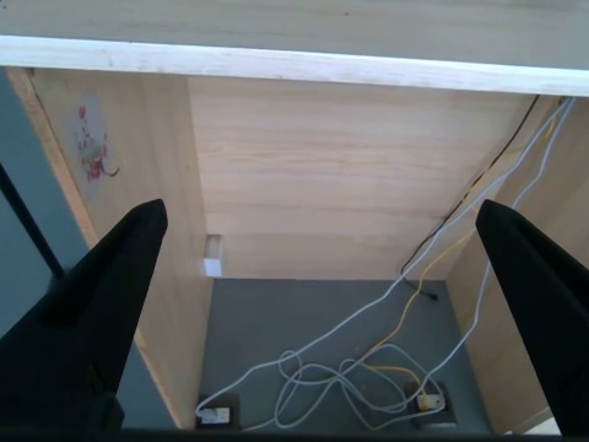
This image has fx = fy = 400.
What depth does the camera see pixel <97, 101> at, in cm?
37.6 cm, roughly.
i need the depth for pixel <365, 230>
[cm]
Looks like 108.9 cm.
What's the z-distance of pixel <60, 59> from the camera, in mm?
Around 250 mm.
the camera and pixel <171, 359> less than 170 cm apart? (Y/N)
Y
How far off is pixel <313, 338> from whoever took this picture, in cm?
Roughly 111.5 cm.
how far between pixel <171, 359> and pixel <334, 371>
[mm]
About 510 mm.
